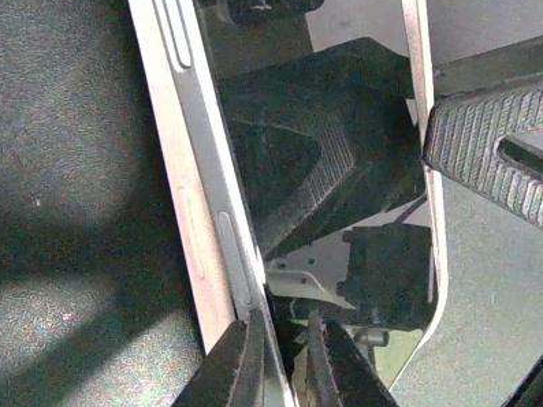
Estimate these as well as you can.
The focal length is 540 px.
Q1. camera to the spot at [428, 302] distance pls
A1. 0.142m

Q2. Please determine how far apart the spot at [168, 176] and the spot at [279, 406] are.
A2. 0.049m

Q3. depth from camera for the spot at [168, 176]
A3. 0.096m

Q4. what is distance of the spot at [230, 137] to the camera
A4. 0.088m

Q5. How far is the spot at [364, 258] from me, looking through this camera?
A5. 0.117m

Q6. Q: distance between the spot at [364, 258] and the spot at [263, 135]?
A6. 0.039m

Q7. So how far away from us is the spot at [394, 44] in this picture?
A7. 0.120m

